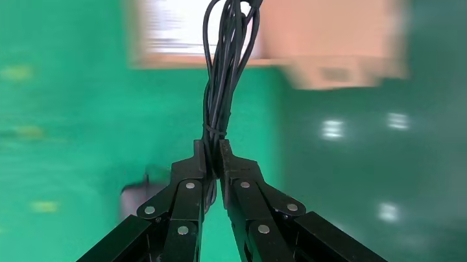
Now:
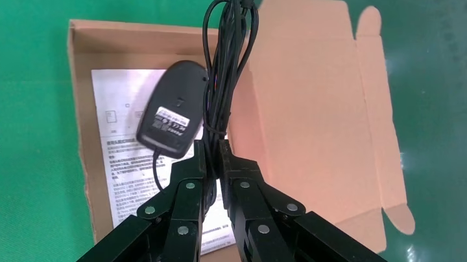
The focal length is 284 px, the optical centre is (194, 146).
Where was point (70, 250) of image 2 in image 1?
[124, 18]
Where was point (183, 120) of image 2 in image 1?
out of view
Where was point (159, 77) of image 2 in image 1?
out of view
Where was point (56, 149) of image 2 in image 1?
out of view
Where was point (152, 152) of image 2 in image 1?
out of view
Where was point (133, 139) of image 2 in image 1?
out of view
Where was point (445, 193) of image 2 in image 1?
[449, 65]
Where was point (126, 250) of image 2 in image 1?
on the gripper
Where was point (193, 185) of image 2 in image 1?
on the gripper
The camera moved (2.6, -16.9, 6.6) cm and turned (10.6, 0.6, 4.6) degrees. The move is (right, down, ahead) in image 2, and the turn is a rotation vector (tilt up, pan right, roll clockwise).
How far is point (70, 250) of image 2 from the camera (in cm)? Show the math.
Same point in image 1: (124, 18)
Lens distortion: small
Corrected for the turn = (124, 18) rotated by (-10.6, -0.6, -4.6) degrees = (118, 82)
Disparity in y = 82 - 250 = -168 px
Pixels from centre = 82 - 146 = -64 px
Depth = (focal length × move down - pixels from centre × move ahead) / disparity = (284 × (-16.9) - (-64) × 6.6) / (-168) = (-4799.6 - (-422.4)) / (-168) = -4377.2 / (-168) = 26.1 cm
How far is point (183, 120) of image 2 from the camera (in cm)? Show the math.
Same point in image 1: out of view, so can't triangulate
Estimated depth ≈ 29.5 cm
